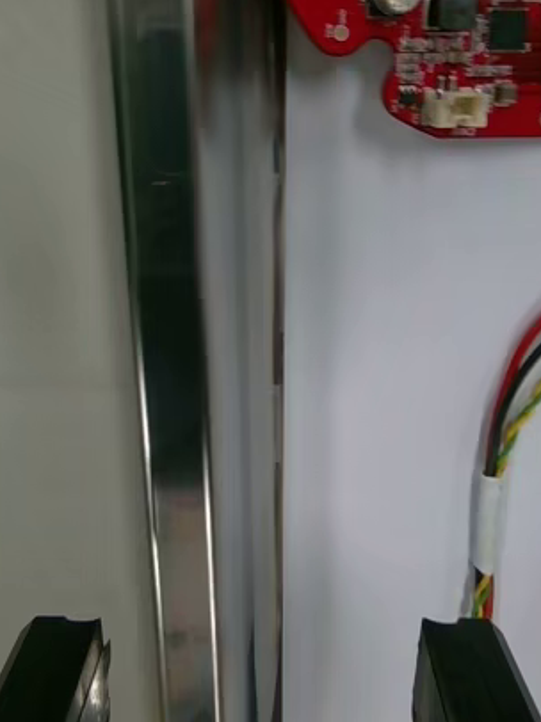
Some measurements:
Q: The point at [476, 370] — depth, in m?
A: The camera sees the point at [476, 370] at a depth of 0.141m.
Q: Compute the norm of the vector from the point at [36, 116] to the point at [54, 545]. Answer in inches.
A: The real-world distance between the point at [36, 116] and the point at [54, 545] is approximately 3.6in.
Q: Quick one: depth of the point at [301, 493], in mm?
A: Seen from the camera, the point at [301, 493] lies at a depth of 150mm.
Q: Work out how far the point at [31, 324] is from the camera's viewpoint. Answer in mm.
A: Looking through the camera, the point at [31, 324] is about 137mm away.
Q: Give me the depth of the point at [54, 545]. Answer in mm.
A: The distance from the camera to the point at [54, 545] is 158mm.
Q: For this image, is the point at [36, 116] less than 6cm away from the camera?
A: nope
